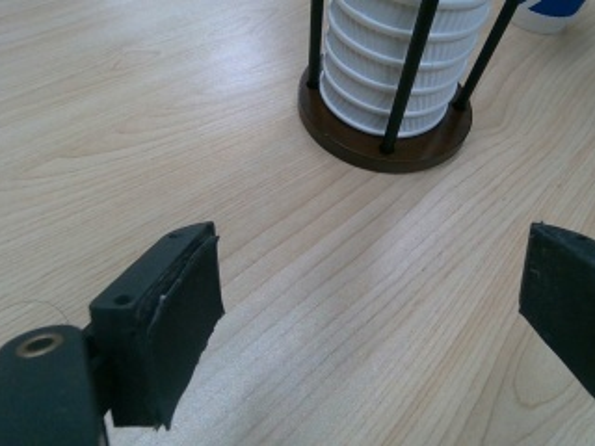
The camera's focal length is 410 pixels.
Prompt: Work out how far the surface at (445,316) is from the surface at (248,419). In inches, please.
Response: 3.7 in.

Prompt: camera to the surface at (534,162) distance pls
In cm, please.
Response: 23.5 cm.

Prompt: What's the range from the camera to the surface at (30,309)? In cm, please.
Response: 17.2 cm.

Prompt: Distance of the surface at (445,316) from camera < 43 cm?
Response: Yes.

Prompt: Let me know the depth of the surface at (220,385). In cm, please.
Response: 15.8 cm.

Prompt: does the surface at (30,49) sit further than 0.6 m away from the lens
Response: No.

